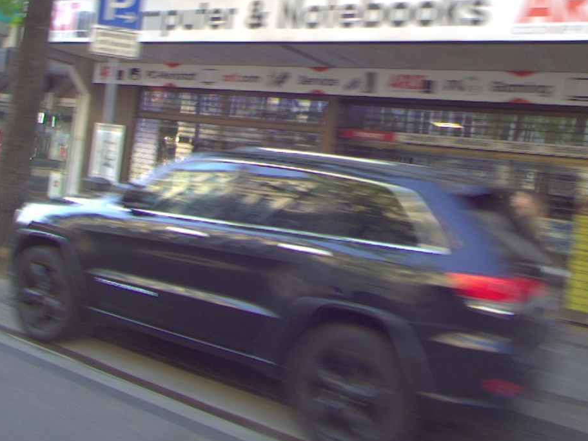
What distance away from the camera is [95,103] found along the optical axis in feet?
43.3

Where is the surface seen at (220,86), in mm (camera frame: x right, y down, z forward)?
(-1320, -2317, 11377)

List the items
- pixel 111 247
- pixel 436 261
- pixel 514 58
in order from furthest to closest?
pixel 514 58, pixel 111 247, pixel 436 261

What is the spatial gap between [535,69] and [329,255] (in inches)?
225

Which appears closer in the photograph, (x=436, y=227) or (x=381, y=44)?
(x=436, y=227)

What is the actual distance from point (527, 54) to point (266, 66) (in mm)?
4746

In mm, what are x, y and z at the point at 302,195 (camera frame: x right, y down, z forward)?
(60, -160, 4196)

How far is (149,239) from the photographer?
458cm

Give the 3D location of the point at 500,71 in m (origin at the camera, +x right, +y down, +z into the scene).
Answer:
(2.88, -1.99, 8.66)

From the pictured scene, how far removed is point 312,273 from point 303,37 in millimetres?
5144

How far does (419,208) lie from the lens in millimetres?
3795

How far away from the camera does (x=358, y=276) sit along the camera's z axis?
380 cm

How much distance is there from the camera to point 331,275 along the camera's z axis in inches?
152

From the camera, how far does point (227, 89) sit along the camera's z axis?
11277mm

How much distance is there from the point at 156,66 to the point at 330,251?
931 cm

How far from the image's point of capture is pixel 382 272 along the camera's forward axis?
374cm

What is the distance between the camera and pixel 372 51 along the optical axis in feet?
27.6

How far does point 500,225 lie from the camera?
12.4 ft

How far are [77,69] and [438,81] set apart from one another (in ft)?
25.4

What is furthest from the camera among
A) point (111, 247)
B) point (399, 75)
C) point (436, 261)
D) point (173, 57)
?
point (173, 57)

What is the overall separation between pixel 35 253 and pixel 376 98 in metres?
5.90

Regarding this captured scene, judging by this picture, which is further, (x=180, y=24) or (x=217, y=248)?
(x=180, y=24)

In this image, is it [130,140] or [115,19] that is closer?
[115,19]
